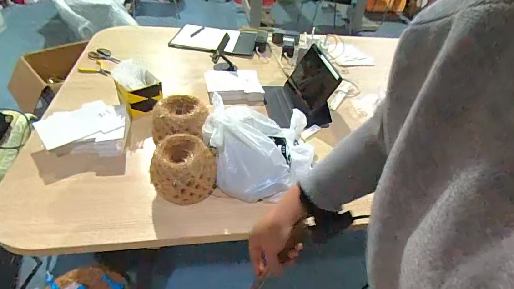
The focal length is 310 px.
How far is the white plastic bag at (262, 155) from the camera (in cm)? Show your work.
Endpoints: (210, 146), (311, 146)
True size ~ 24.8 cm
Size in pixels = 311 - 210 = 101 px
Distance = focal length * true size / size in pixels = 310 * 24.8 / 101 = 76.1 cm
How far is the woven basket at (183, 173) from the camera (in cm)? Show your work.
Endpoints: (183, 133), (183, 205)
True size ~ 16.1 cm
Size in pixels = 205 - 133 = 72 px
Distance = focal length * true size / size in pixels = 310 * 16.1 / 72 = 69.3 cm
